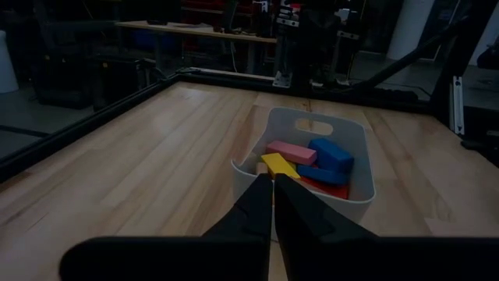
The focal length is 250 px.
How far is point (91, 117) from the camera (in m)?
0.463
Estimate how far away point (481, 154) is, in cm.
49.9
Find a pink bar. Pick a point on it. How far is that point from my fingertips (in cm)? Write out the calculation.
Where the fingertips would meet: pixel (274, 187), depth: about 11.0 cm
Pink bar: pixel (299, 154), depth: about 35.3 cm
Forward = object depth - fingertip depth = 35.3 - 11.0 = 24.3 cm
Right of the fingertips: about 5.6 cm
Down from the fingertips: about -0.2 cm
Distance = sqrt(forward^2 + right^2 + down^2) = sqrt(24.3^2 + 5.6^2 + (-0.2)^2) = 24.9 cm
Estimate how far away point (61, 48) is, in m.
2.430
